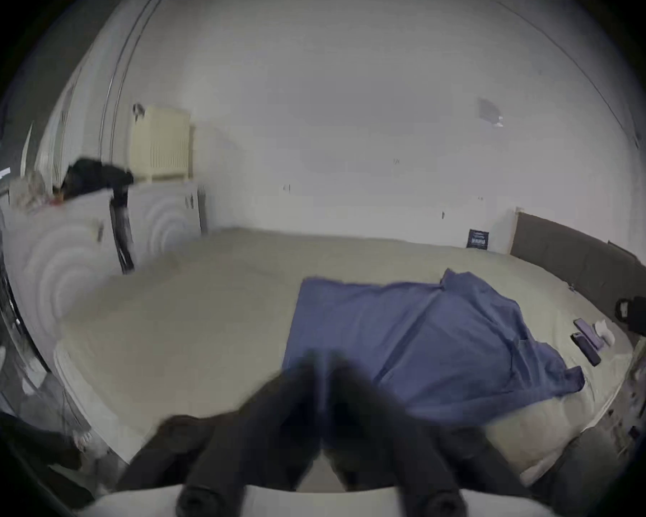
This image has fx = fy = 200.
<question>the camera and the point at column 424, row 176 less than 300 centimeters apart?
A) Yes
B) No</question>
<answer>A</answer>
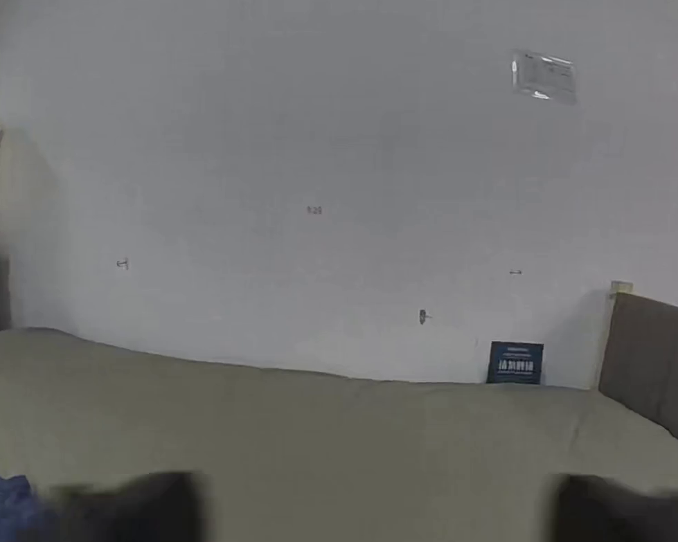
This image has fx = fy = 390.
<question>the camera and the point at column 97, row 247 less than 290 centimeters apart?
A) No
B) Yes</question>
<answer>B</answer>
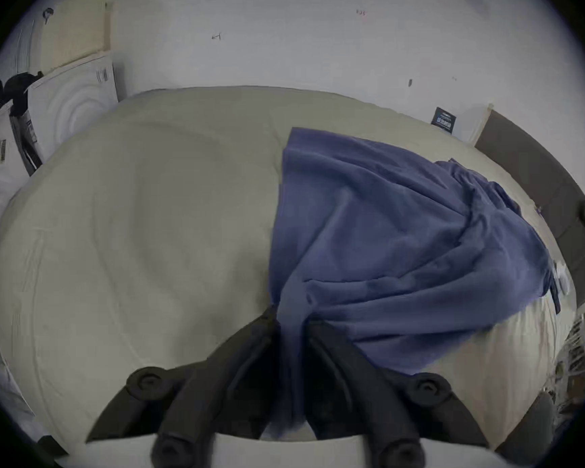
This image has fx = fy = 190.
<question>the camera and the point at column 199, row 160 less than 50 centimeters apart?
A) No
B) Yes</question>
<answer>B</answer>
